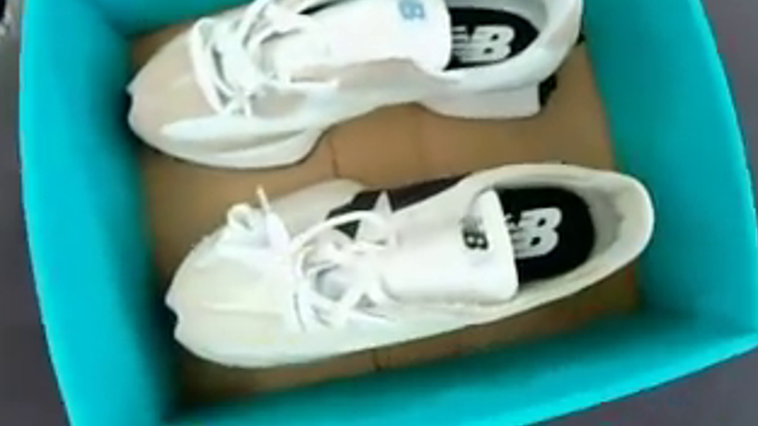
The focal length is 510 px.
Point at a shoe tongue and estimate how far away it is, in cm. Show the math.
Location: (449, 260)
Edge pixels: (382, 277), (510, 243)
Size in the image = √((510 - 382)² + (277 - 243)²) = 132 px
Real size ≈ 6.6 cm
Depth = focal length · real size / size in the image = 510 · 6.6 / 132 = 25.5 cm
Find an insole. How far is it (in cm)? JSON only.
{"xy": [550, 223], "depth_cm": 31.3}
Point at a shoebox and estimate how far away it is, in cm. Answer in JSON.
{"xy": [638, 107], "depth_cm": 32.2}
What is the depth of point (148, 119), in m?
0.268
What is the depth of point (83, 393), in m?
0.206
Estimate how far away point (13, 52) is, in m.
0.313
